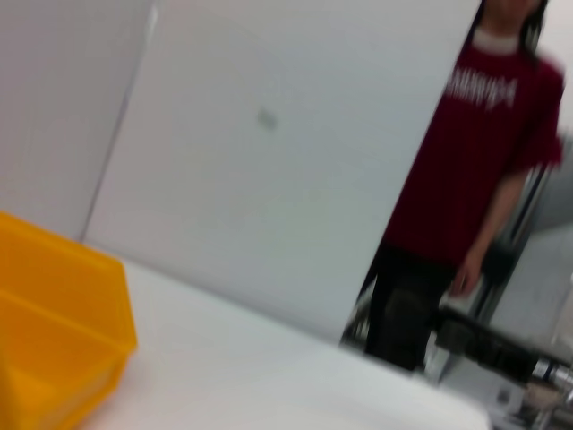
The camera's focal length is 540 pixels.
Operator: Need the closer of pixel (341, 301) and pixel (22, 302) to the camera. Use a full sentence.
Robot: Looking at pixel (341, 301) and pixel (22, 302), what sits nearer the lens is pixel (22, 302).
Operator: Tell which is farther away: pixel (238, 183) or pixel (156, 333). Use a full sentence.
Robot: Of the pair pixel (238, 183) and pixel (156, 333), the one farther out is pixel (238, 183).
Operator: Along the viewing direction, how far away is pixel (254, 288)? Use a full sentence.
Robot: Seen from the camera, pixel (254, 288) lies at a depth of 775 millimetres.
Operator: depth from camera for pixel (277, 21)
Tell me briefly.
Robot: The picture puts pixel (277, 21) at a depth of 737 millimetres.
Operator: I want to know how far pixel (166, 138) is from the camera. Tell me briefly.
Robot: Looking through the camera, pixel (166, 138) is about 779 millimetres away.
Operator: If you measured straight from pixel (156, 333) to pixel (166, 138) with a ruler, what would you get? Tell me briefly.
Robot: The 3D distance between pixel (156, 333) and pixel (166, 138) comes to 283 millimetres.
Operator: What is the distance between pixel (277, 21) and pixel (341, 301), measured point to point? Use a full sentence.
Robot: The actual distance between pixel (277, 21) and pixel (341, 301) is close to 392 millimetres.
